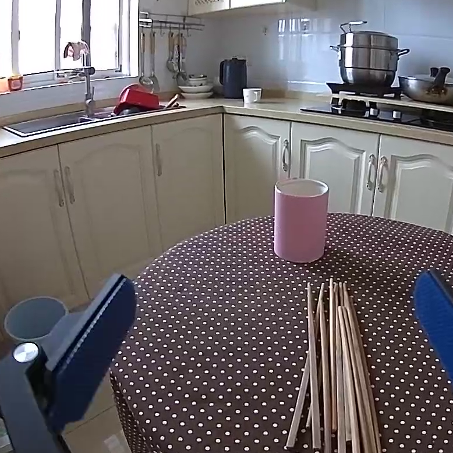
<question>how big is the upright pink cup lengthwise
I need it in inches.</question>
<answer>It measures roughly 5.5 inches.</answer>
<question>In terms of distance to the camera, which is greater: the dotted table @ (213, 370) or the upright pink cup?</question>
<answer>Looks like the upright pink cup.</answer>
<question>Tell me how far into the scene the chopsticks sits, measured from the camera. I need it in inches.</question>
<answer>I'd say 13.1 inches.</answer>
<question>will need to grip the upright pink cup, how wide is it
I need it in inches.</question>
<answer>roughly 3.3 inches</answer>
